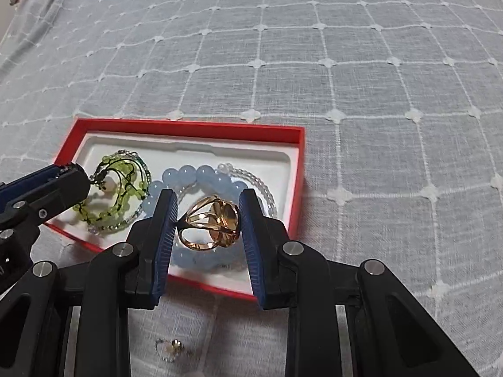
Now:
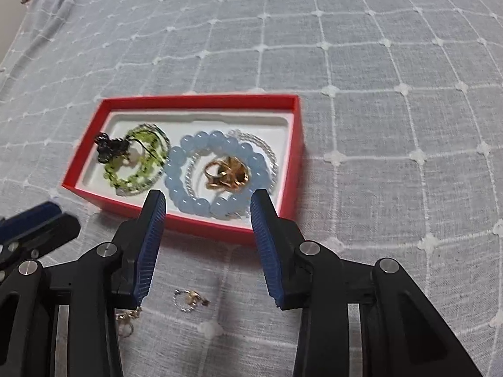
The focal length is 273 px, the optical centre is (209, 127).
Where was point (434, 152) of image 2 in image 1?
[447, 187]
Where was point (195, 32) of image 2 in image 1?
[184, 43]
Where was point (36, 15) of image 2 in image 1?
[24, 18]
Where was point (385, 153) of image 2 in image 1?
[396, 190]
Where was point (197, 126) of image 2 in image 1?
[183, 158]
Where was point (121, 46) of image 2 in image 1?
[105, 55]
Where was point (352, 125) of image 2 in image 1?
[359, 157]
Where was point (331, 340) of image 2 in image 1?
on the gripper
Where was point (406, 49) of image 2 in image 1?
[416, 69]
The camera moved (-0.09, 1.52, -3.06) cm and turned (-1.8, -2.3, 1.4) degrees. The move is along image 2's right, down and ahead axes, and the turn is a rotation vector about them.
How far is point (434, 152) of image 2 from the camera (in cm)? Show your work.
In image 1: (447, 187)
Lens distortion: too large to triangulate
Depth by eye ≈ 15.9 cm
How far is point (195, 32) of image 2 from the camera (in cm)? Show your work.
In image 1: (184, 43)
Lens distortion: small
Without the rotation = (184, 43) rotated by (1.8, 2.3, -1.4) degrees = (193, 34)
Disparity in x = 193 − 195 = -2 px, too small to triangulate
Depth by eye ≈ 36.7 cm
